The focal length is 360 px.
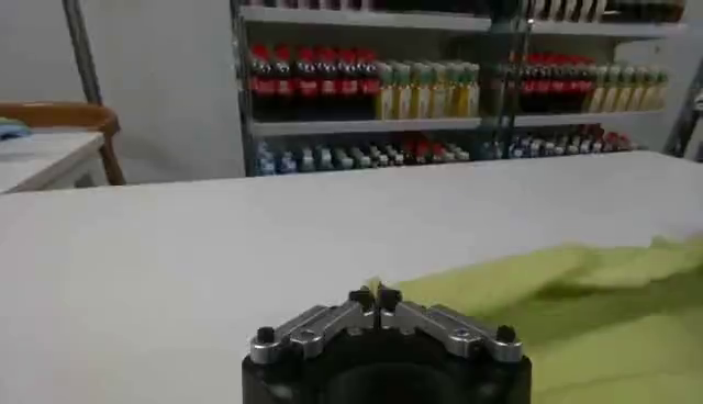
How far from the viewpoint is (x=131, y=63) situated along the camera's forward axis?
1.554 m

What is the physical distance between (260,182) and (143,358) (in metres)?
0.335

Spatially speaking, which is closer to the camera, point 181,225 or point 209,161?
point 181,225

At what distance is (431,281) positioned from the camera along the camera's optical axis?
0.320 meters

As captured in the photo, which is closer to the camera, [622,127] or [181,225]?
[181,225]

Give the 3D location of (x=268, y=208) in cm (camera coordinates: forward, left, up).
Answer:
(46.8, 10.8, -0.2)

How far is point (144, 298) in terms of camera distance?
30.2 centimetres

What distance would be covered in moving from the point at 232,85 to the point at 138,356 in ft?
5.310

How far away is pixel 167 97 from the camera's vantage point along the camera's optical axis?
1634mm

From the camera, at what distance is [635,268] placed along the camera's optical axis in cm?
33.8

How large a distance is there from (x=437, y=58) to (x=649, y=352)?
1.647 m

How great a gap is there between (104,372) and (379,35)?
1.617 metres

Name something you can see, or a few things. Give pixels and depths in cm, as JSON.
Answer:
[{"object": "T-shirt", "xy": [571, 298], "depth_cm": 30.9}, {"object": "white desk", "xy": [221, 243], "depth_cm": 38.5}]

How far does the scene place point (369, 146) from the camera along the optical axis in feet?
5.085

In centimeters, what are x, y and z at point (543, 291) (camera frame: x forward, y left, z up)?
(31.0, -16.4, -7.3)

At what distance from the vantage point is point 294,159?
139.8 centimetres

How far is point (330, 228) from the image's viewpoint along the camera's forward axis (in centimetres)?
42.2

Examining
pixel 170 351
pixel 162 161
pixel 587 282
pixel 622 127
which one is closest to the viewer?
pixel 170 351
